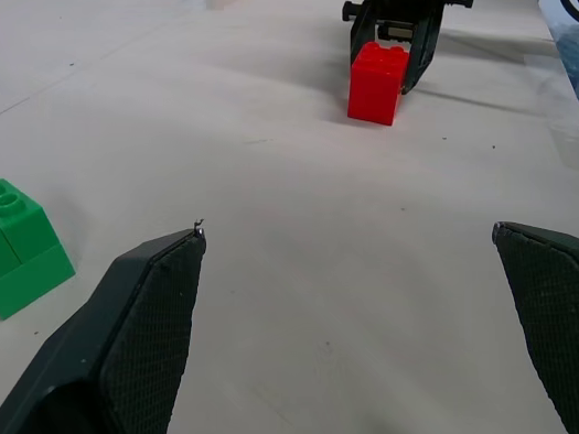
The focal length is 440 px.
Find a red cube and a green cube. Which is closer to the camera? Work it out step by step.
Red cube: at (379, 66), depth ≈ 26.5 cm
Green cube: at (17, 215), depth ≈ 15.6 cm
Compare the depths: 15.6 < 26.5
Closer to the camera: green cube
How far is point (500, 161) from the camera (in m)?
0.257
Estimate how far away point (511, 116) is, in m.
0.301
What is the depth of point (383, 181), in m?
0.240
